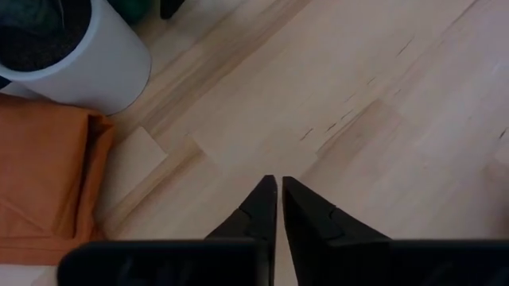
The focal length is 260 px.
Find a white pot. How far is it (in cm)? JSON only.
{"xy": [96, 80], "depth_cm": 20.1}
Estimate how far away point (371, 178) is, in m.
0.205
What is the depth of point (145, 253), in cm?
3.5
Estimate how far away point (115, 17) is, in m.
0.202
